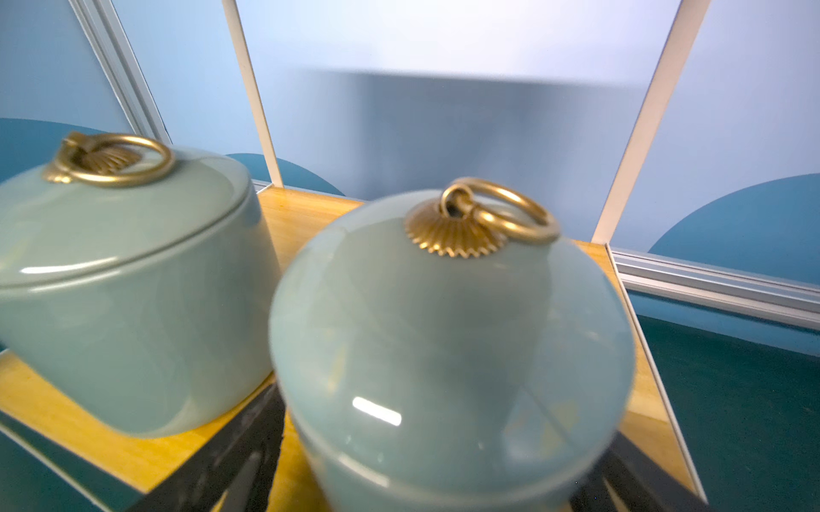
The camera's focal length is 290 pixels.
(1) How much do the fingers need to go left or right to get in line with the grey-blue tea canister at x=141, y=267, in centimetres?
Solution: 7.6 cm left.
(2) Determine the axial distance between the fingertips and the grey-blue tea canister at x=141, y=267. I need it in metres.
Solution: 0.006 m.
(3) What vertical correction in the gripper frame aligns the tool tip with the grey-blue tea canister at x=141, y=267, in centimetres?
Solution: 4.6 cm up.
